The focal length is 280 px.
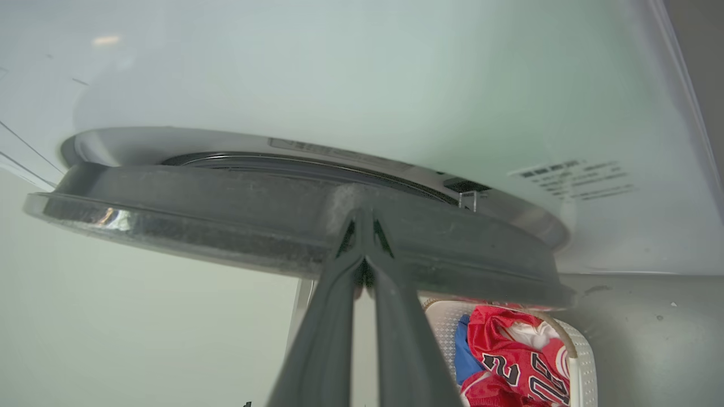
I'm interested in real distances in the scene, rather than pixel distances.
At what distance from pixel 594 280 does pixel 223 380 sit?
686 mm

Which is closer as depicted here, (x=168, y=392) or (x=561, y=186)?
(x=561, y=186)

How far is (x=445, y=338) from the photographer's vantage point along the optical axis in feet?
1.959

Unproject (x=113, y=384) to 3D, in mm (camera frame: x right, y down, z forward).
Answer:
(-389, 294, 422)

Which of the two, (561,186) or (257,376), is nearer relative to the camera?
(561,186)

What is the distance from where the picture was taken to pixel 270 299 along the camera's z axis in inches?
20.57

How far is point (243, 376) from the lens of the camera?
1.656ft

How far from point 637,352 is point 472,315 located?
0.259 meters

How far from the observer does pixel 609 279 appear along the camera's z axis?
1.537 feet

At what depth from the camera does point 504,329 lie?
1.719 feet

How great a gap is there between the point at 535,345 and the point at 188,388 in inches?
23.79

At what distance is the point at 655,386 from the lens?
15.18 inches

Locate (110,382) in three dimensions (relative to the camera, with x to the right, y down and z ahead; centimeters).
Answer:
(-39.4, 29.2, 42.2)

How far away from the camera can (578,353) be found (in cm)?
38.2

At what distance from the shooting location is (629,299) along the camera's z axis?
440 mm

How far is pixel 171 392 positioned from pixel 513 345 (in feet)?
1.965
